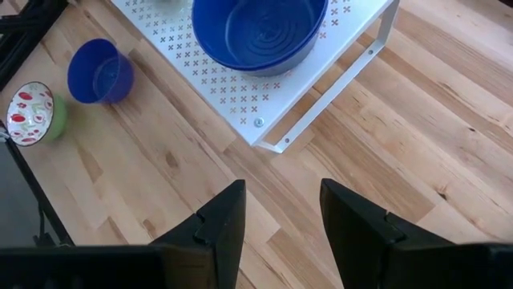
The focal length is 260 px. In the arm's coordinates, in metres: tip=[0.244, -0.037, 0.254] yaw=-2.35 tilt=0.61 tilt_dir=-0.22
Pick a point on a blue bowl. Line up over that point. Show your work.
Blue bowl: pixel (255, 33)
Where the gripper would land: (337, 185)
Error right in the picture ≈ -0.061 m
Error up in the picture ≈ 0.150 m
Picture right, in the arm's axes = (cos(yaw), sin(yaw)) = (cos(-2.35), sin(-2.35)) = (-0.703, -0.711)
Picture up, in the arm's axes = (-sin(yaw), cos(yaw)) = (0.711, -0.703)
Move = error right × picture right + error up × picture up = -0.061 × (-0.703, -0.711) + 0.150 × (0.711, -0.703) = (0.150, -0.062) m
Goal = tip + move = (0.244, -0.037) + (0.150, -0.062) = (0.394, -0.099) m
Length of the move = √(0.150² + (-0.062)²) = 0.162 m
Already lined up (within 0.02 m)? 0.162 ≥ 0.02, so no
